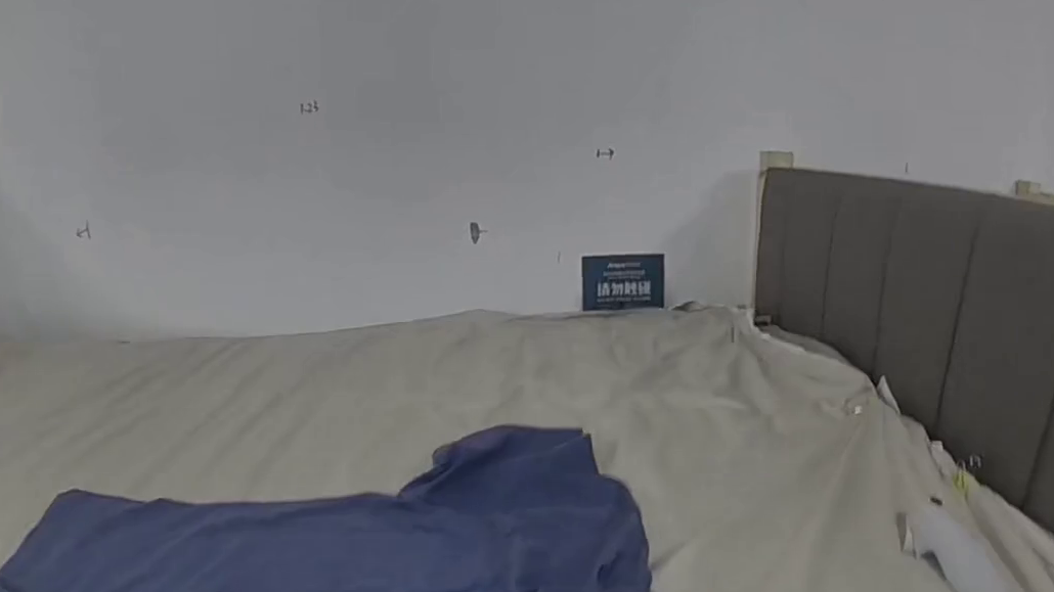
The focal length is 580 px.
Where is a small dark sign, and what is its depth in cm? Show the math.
Location: (609, 279)
Endpoints: (582, 283), (664, 281)
Span in pixels = √((664 − 582)² + (283 − 281)²) = 82 px
Real span ≈ 17.7 cm
Depth = focal length × real span / span in pixels = 580 × 17.7 / 82 = 125.2 cm
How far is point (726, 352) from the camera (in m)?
0.892
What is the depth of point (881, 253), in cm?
69.1
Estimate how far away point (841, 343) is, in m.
0.800
